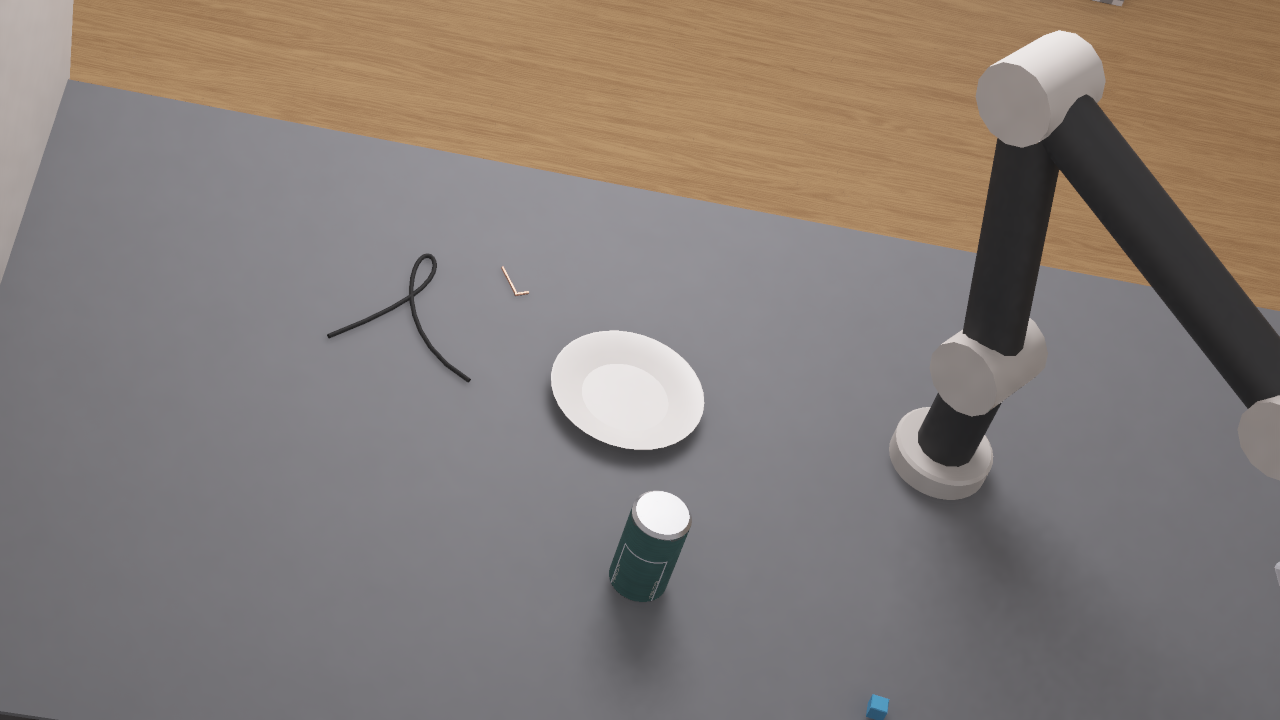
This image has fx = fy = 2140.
Say the depth of the plate @ (627,390).
a: 254 cm
b: 399 cm
a
please estimate depth for the cube @ (877,707)
a: 78 cm
b: 133 cm
c: 230 cm
c
What distance is the can @ (650,546) from the camera at?
a: 227 cm
b: 467 cm
a
